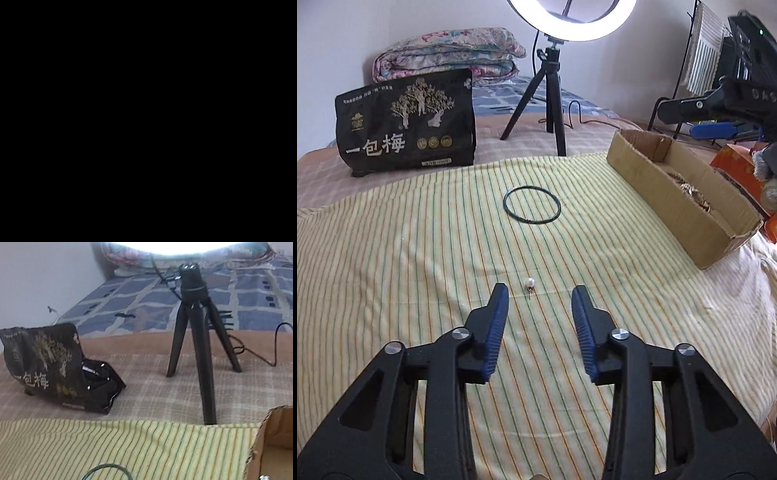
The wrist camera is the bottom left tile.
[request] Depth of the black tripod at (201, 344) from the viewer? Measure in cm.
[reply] Approx. 29.7 cm
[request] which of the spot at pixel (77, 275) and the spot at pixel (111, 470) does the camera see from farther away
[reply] The spot at pixel (77, 275)
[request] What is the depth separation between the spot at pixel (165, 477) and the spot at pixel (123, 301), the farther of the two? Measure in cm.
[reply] Approx. 57.5 cm
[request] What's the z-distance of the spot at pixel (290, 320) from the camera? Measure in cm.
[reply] Approx. 53.3 cm
